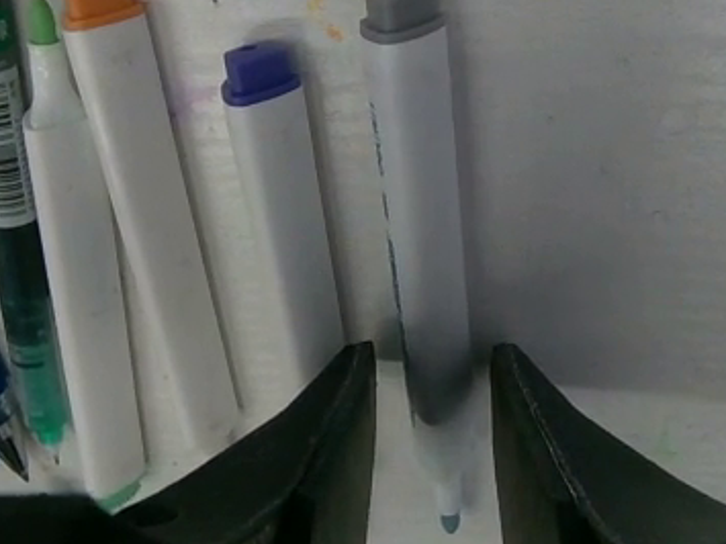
Okay, how far behind the spot at (262,481) does the spot at (27,174) sit?
a. 3.5 cm
b. 6.2 cm
=> b
Guess how far the spot at (95,199) is from the lens.
a. 20.9 cm
b. 14.8 cm
=> b
In three-dimensional space, how far apart are the spot at (95,199) and the spot at (127,148) (centimeters)?
=> 1.5 cm
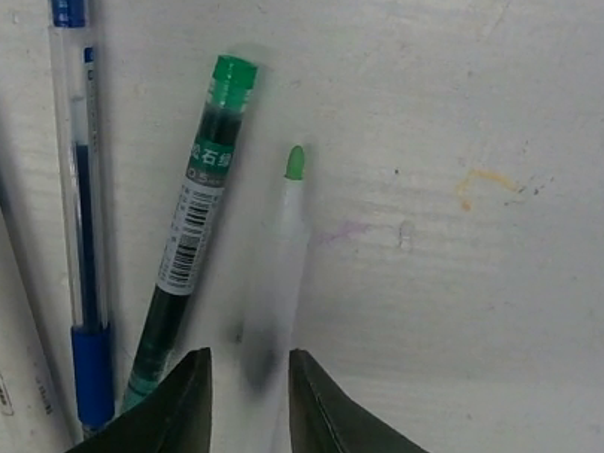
Okay, how far behind the spot at (580,46) does the spot at (440,423) sit?
a. 2.2 cm
b. 3.7 cm
=> b
Guess how far the spot at (463,371) is from the lens.
a. 16.9 cm
b. 109.1 cm
c. 31.4 cm
d. 58.5 cm
=> a
In three-dimensional space, how far apart are the spot at (440,423) and the spot at (580,46)?
a. 18.0 cm
b. 10.8 cm
c. 30.0 cm
d. 6.5 cm
=> b
